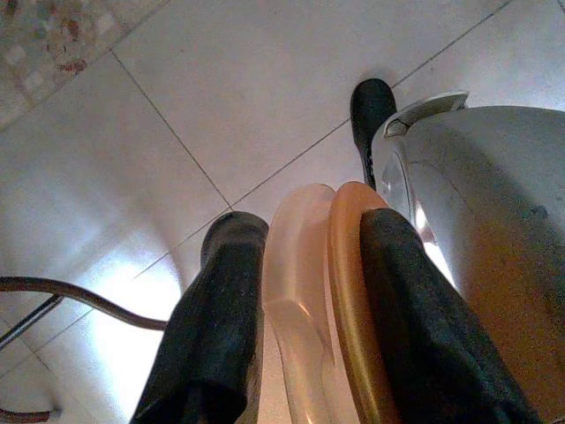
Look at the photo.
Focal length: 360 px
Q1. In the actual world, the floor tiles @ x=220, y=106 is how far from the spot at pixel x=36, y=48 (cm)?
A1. It comes to 31.8 cm.

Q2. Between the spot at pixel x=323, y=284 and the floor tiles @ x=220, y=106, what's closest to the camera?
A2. I'd say the spot at pixel x=323, y=284.

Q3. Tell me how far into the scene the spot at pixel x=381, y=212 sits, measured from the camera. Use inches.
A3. Looks like 3.3 in.

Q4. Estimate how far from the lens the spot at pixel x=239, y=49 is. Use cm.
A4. The spot at pixel x=239, y=49 sits about 55.2 cm away.

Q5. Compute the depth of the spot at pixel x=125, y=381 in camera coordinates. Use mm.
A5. 719 mm or so.

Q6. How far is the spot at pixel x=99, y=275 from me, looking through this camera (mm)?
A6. Somewhere near 671 mm.

